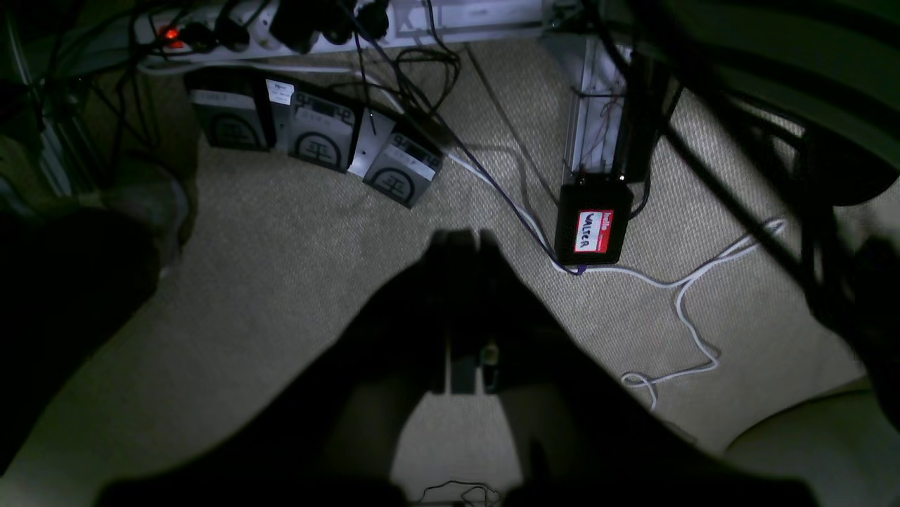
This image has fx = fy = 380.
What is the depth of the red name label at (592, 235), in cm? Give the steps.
Physical size ≈ 7.0 cm
Endpoints: (591, 252), (596, 209)
Size in pixels = √((596 - 591)² + (252 - 209)²) = 43 px
Depth = focal length × physical size / size in pixels = 380 × 7.0 / 43 = 61.9 cm
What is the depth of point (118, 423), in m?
1.186
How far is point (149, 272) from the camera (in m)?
0.671
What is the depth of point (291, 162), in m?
0.643
